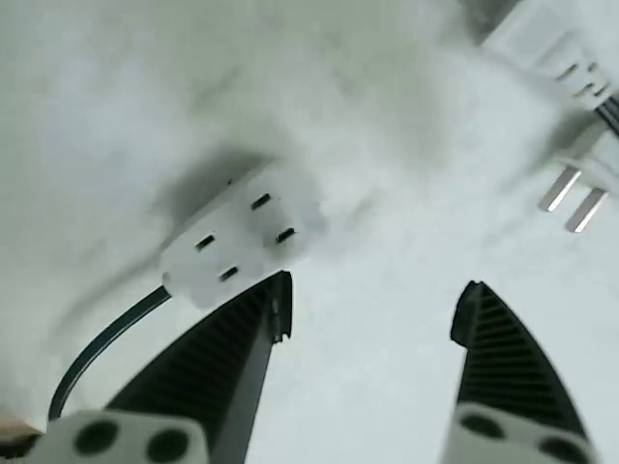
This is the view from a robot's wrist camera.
1. How far off is the white outlet socket seen at (x=242, y=238) from whoever took this picture? Report lengths in millimetres. A rough figure will do. Digits only.
155
2. Can you tell how far the spot at pixel (x=532, y=288) is from the camera? Report lengths in millimetres. A rough figure will do. Digits only.
169
3. What's the distance from my viewpoint to the spot at pixel (x=405, y=25)? Report lengths in millimetres. A rough figure will do. Digits only.
128
4. the depth at the loose two-prong plug seen at (x=560, y=190)? Report lengths in millimetres. A rough figure will do. Digits only.
148
5. Find the depth of the spot at pixel (x=357, y=297). Report lengths in millimetres. A rough figure will do. Digits only.
170
